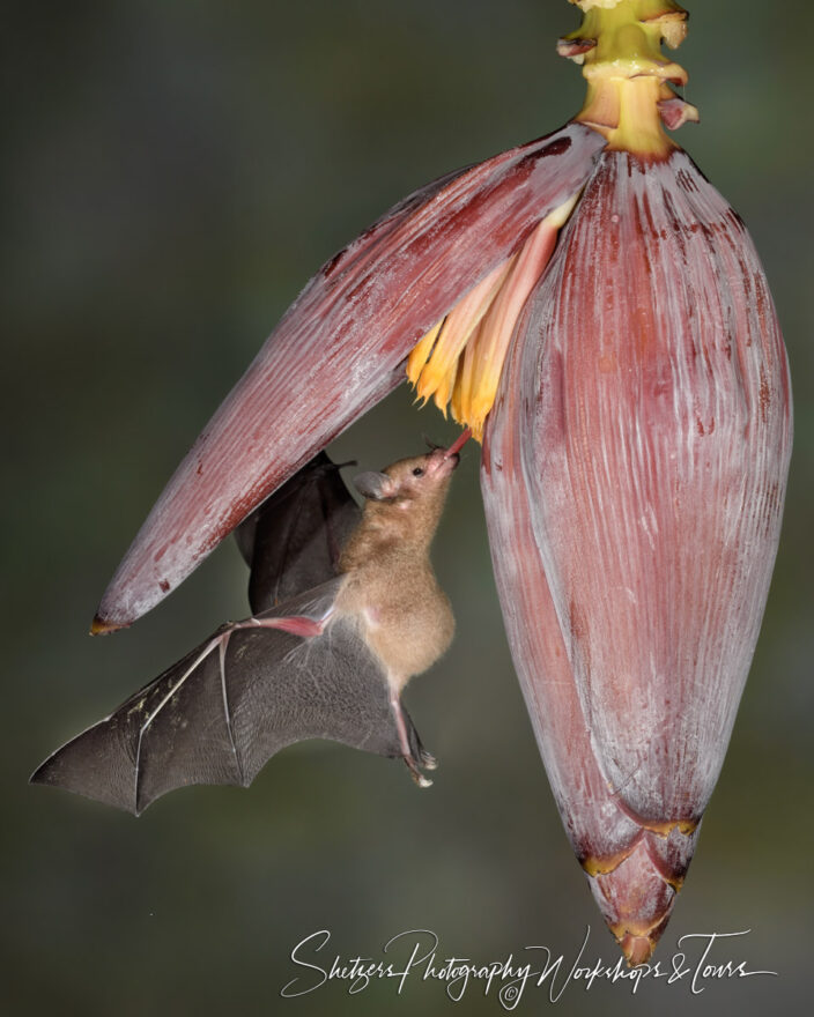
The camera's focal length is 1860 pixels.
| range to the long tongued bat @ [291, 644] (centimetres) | 45.5 |
